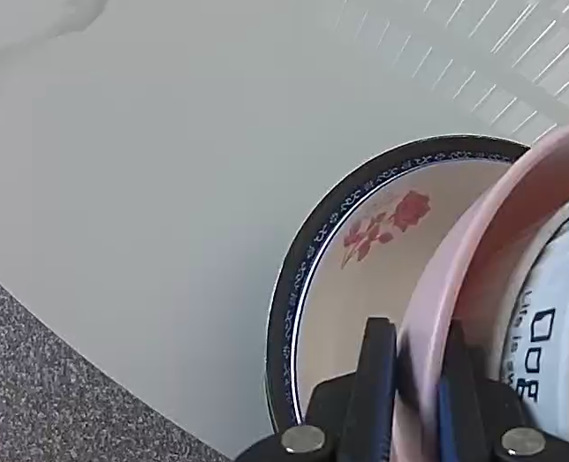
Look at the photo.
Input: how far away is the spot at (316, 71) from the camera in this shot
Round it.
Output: 27 cm
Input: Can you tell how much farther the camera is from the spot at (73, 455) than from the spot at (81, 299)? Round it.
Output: 61 cm
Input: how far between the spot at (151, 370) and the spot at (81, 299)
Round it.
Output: 4 cm
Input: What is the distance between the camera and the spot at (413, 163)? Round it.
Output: 22 cm
